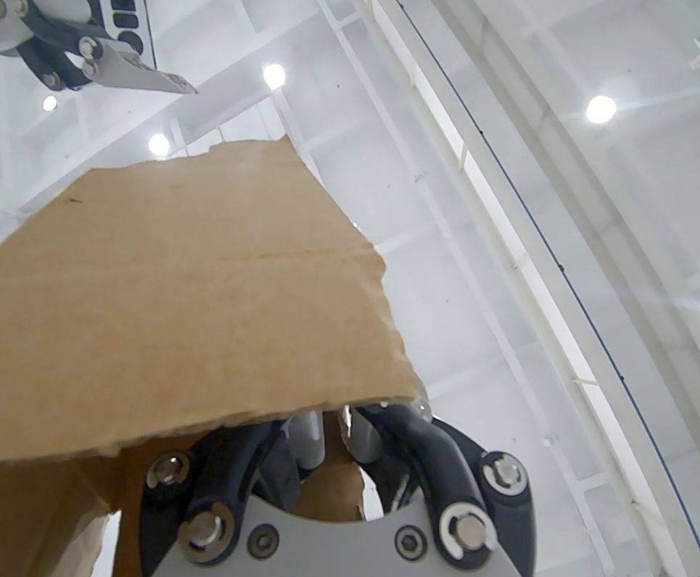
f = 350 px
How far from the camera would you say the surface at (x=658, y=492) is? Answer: About 3882mm.
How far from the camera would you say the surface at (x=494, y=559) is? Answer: About 58mm.
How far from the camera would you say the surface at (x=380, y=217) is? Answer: About 5872mm.
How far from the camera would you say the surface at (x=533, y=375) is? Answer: About 5001mm.
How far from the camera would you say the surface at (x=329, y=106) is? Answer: About 6161mm.
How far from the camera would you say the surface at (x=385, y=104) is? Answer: About 5815mm.
